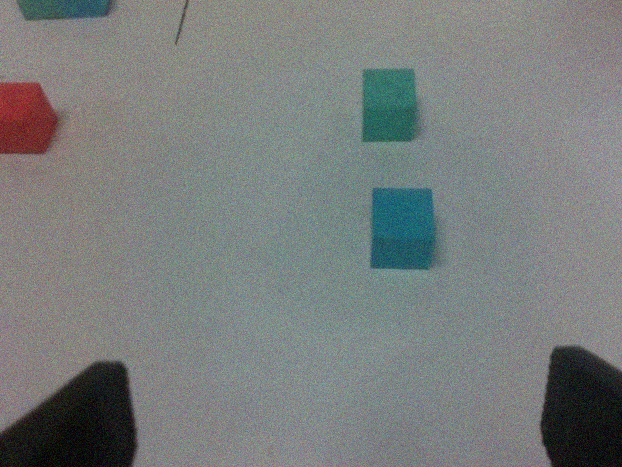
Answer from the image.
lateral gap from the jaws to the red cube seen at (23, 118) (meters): 0.21 left
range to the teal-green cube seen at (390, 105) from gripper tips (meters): 0.35
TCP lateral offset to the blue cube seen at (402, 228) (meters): 0.06 right
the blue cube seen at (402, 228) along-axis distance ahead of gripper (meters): 0.25
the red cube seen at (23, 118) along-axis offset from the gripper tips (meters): 0.36
